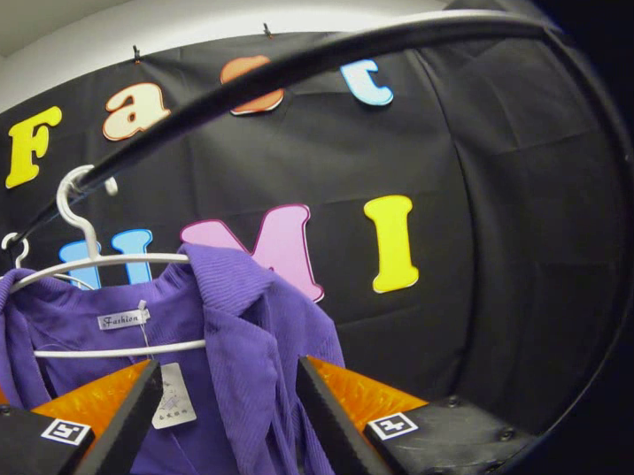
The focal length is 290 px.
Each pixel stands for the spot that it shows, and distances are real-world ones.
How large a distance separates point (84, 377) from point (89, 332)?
0.179 ft

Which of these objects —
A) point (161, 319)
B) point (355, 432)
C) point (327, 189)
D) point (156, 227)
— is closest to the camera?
point (355, 432)

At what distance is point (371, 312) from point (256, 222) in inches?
15.70

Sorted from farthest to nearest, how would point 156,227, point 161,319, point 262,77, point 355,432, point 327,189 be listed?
point 327,189 > point 156,227 > point 161,319 > point 262,77 > point 355,432

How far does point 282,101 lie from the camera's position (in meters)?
0.732

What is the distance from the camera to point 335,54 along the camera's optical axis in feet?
0.316

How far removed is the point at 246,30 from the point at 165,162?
0.683 metres

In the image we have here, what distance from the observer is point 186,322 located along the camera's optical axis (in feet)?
0.694

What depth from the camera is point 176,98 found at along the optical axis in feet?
2.190

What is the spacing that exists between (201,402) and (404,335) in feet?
2.142

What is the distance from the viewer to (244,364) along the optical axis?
0.548 ft

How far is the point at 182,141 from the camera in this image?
0.659m

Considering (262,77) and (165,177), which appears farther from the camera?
(165,177)

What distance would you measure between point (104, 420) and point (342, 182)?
732mm

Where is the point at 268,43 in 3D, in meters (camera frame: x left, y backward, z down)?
(0.096, -0.754, -0.749)

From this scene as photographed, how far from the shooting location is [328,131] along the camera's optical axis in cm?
75.2

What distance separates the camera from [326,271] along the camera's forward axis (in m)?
0.699

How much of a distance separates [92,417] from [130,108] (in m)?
0.902

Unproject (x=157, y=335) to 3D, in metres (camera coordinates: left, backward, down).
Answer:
(0.131, -0.203, 0.100)

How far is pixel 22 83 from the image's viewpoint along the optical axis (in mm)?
672

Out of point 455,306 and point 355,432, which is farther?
point 455,306

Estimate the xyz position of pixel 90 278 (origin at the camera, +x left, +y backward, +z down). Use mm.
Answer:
(588, -570, 132)
